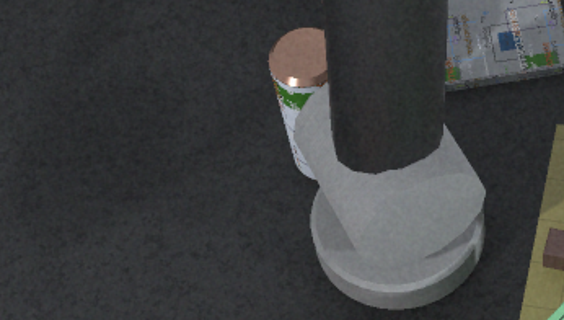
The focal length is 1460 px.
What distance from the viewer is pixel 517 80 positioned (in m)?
1.16

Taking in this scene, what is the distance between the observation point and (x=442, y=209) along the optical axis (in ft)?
3.24

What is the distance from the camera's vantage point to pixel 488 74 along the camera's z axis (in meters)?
1.16

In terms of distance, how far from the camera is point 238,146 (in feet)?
3.83

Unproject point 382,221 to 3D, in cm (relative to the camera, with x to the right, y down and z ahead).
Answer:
(6.7, 4.0, 96.6)

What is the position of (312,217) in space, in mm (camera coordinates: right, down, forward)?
(22, 43, 1085)

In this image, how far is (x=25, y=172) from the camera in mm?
1187

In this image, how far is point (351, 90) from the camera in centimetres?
90.1

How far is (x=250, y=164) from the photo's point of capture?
1158 mm

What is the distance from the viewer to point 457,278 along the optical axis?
1.05m

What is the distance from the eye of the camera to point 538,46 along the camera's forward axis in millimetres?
1164
